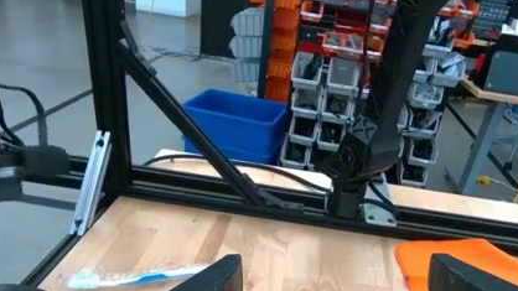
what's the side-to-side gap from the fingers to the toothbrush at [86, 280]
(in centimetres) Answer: Left: 25.8 cm
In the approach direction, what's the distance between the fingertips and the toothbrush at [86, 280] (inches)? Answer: About 12.2 in
